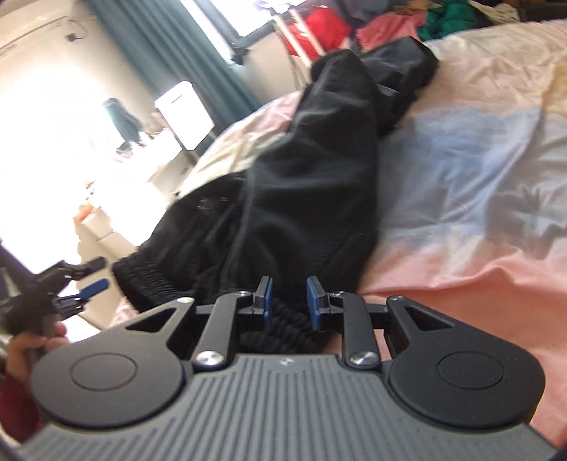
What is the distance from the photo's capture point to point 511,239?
0.179 metres

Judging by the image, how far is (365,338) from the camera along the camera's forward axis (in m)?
0.066

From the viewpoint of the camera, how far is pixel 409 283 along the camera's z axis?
0.711 feet

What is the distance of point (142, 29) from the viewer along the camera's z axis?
4.795ft

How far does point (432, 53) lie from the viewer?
43.8cm

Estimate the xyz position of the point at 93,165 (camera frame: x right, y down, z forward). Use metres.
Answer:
(-1.217, -0.359, 1.284)

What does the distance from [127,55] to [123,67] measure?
112 millimetres

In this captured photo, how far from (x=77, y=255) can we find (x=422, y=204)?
1639mm

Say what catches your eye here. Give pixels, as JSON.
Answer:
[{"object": "ribbed elastic waistband", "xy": [141, 279]}]

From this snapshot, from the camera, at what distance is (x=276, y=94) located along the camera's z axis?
1875 mm

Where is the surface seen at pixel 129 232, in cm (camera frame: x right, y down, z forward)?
(-85.7, 4.9, 123.4)

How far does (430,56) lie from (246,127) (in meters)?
0.520

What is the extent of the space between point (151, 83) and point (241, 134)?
1816mm

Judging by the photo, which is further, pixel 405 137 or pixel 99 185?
pixel 99 185

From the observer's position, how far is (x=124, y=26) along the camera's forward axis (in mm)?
1423

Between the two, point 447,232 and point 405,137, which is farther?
point 405,137

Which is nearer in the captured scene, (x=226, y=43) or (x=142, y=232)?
(x=142, y=232)

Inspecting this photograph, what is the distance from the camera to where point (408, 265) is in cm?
23.0
